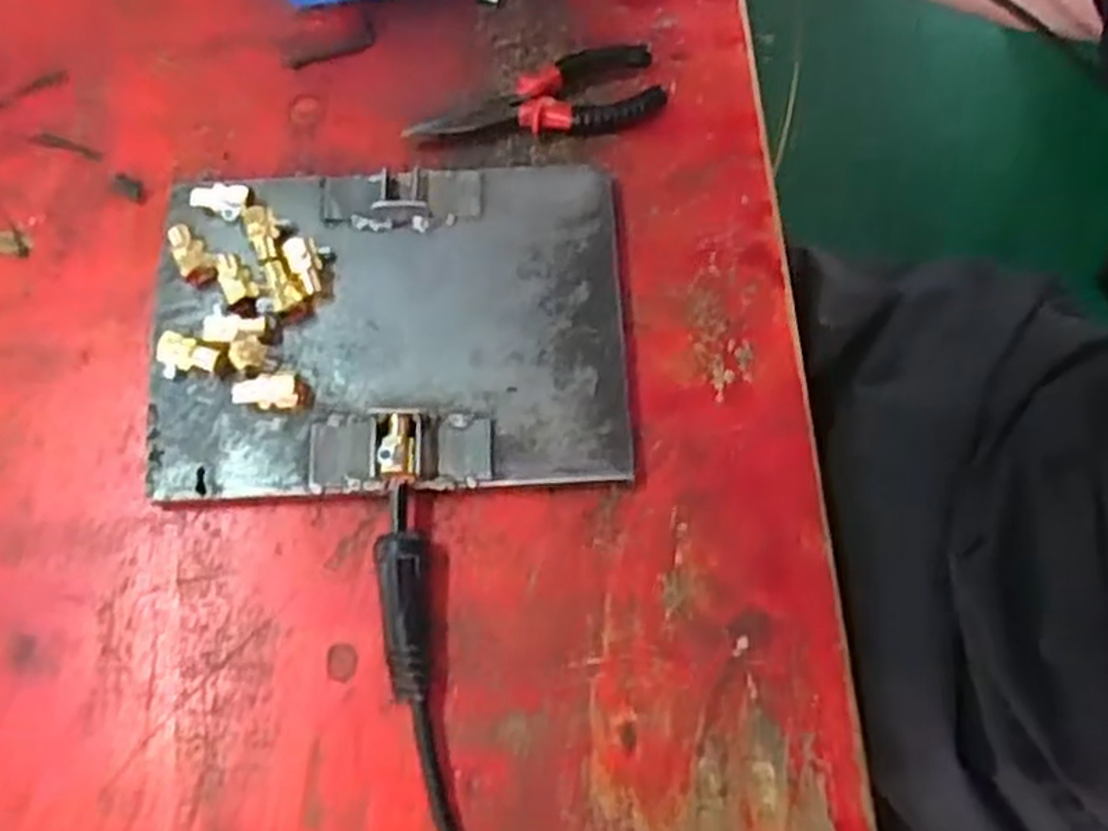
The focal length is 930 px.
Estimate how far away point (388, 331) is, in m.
0.514
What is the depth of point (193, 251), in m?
0.519
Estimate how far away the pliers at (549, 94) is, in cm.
58.6
